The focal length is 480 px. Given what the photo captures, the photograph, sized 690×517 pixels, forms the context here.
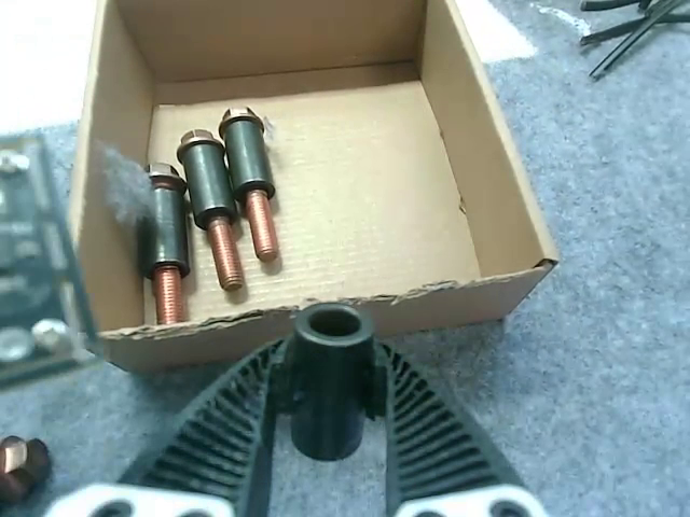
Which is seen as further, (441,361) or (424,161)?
(424,161)

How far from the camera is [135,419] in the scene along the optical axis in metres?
0.17

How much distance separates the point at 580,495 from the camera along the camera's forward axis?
17.1cm

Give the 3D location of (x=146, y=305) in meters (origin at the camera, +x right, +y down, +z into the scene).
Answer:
(-0.084, 0.018, 0.194)

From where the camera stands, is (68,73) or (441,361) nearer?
(441,361)

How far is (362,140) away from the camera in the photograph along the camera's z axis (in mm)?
240

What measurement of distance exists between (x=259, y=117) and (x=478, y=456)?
0.665ft

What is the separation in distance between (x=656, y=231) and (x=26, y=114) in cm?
30.7

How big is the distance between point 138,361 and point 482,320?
0.426 feet

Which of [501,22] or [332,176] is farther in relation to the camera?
[501,22]

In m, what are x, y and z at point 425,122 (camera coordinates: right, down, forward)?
(0.035, -0.070, 0.247)

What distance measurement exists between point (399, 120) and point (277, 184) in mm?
72

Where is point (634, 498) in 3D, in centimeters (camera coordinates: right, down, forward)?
(9.8, 8.4, 17.1)

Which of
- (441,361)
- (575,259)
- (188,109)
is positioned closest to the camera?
(441,361)

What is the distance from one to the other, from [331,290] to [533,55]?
0.607ft

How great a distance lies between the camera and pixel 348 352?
0.11 m

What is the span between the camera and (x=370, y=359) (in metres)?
0.12

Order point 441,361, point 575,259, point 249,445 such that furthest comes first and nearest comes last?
point 575,259, point 441,361, point 249,445

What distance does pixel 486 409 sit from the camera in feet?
0.60

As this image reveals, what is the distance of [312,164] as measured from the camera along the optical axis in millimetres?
231

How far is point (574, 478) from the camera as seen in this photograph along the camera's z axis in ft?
0.57

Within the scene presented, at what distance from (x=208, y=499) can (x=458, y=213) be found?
0.570 feet

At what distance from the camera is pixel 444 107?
0.764ft
